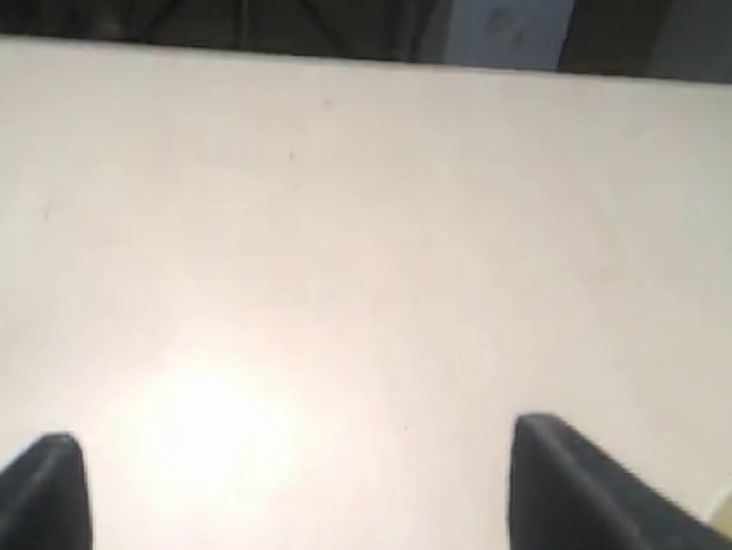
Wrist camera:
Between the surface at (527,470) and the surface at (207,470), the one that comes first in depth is the surface at (527,470).
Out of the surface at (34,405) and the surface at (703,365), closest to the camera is the surface at (34,405).
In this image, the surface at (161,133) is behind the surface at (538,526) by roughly 51.8 cm.
